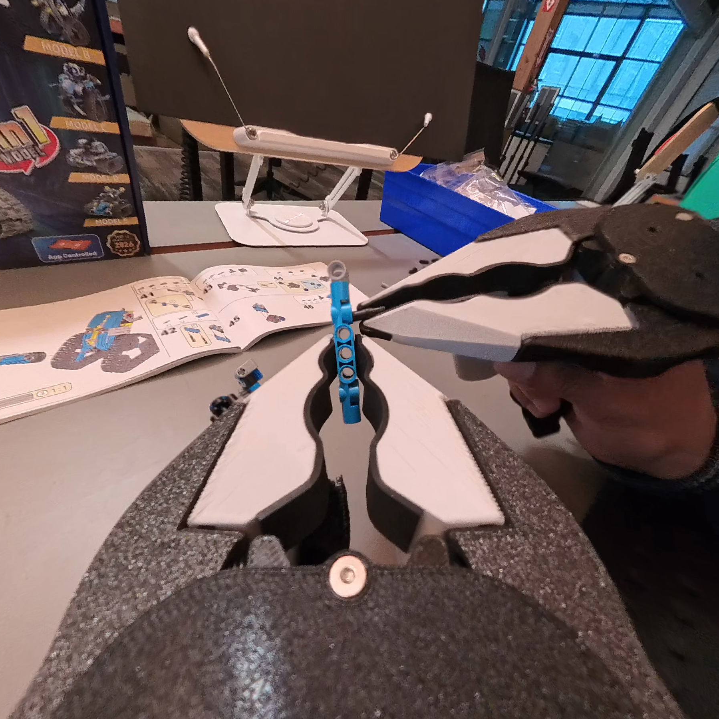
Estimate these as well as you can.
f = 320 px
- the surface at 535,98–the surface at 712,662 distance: 470.2 centimetres
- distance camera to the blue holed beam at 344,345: 12.5 centimetres
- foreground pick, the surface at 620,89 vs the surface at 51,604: the surface at 51,604
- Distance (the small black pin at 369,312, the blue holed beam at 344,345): 2.7 centimetres
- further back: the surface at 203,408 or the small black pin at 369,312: the surface at 203,408
